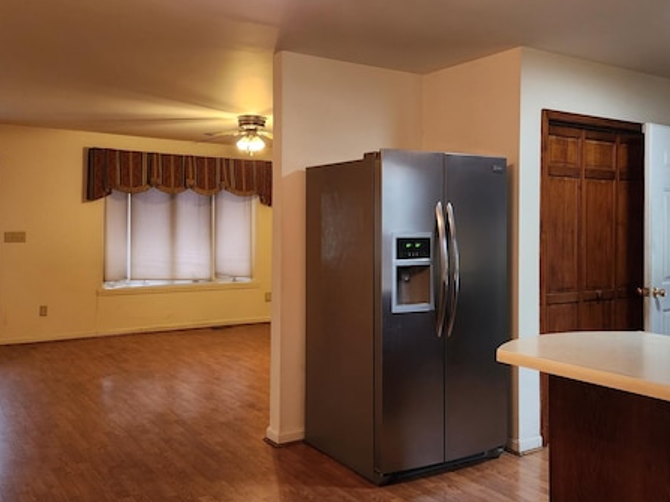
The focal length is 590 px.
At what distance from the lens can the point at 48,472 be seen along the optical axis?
311 centimetres

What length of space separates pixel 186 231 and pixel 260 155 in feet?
4.74

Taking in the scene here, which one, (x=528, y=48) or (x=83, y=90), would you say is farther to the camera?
(x=83, y=90)

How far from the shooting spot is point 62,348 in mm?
6116

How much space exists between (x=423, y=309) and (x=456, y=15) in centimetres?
151

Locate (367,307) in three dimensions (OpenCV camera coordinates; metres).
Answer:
(0.17, 0.29, 3.11)

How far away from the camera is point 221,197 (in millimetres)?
7543

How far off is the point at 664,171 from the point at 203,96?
336 cm

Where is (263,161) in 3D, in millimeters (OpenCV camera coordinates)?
(-962, -1199, 7701)

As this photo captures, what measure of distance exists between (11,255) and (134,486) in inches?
166

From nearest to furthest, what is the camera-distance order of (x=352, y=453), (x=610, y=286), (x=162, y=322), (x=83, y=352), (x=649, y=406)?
(x=649, y=406)
(x=352, y=453)
(x=610, y=286)
(x=83, y=352)
(x=162, y=322)

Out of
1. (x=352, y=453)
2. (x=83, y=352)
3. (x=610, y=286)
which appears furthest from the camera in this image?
(x=83, y=352)

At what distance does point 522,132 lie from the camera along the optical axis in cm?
349

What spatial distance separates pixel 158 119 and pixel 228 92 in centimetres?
147

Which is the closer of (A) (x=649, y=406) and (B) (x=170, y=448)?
(A) (x=649, y=406)

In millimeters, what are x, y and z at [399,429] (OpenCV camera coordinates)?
(325, 911, 3093)

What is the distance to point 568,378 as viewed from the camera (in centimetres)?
196

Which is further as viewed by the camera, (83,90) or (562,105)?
(83,90)

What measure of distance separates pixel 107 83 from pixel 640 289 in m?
3.95

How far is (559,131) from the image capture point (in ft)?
12.2

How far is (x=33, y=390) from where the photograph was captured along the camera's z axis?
459cm

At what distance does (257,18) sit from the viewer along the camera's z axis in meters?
2.91

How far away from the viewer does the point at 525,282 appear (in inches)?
141
